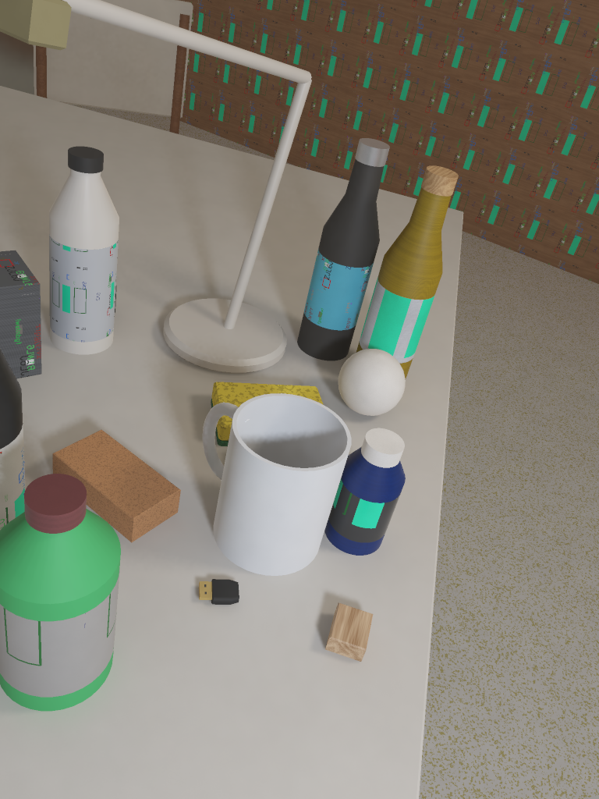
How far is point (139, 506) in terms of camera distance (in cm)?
52.2

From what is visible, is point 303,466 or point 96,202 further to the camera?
point 96,202

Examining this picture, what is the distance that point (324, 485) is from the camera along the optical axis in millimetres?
486

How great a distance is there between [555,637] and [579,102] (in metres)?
2.333

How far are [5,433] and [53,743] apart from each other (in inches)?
7.02

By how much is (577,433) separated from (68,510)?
6.772ft

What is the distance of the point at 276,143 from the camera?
3712 millimetres

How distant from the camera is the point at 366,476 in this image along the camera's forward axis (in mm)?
522

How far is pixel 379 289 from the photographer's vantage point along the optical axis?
2.308 feet

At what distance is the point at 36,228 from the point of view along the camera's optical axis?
905 mm

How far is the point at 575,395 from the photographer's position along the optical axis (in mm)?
2360

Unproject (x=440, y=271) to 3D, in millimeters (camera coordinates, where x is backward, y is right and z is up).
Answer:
(-688, 137, 124)

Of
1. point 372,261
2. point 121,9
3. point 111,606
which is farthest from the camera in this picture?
point 372,261

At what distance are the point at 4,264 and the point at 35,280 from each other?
38 millimetres

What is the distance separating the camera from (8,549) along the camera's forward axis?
36.4 cm

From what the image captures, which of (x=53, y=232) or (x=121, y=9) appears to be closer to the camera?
(x=121, y=9)

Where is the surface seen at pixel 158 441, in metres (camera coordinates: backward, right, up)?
(-0.624, -0.124, -0.037)
